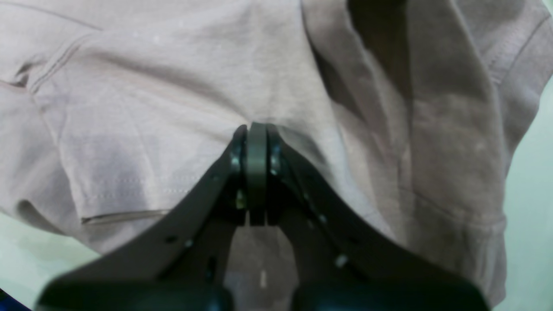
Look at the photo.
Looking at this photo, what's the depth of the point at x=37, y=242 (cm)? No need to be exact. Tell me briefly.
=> In this image, the depth of the point at x=37, y=242 is roughly 15 centimetres.
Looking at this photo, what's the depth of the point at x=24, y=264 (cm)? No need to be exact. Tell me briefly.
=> In this image, the depth of the point at x=24, y=264 is roughly 15 centimetres.
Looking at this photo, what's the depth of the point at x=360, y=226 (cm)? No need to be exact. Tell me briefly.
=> In this image, the depth of the point at x=360, y=226 is roughly 6 centimetres.
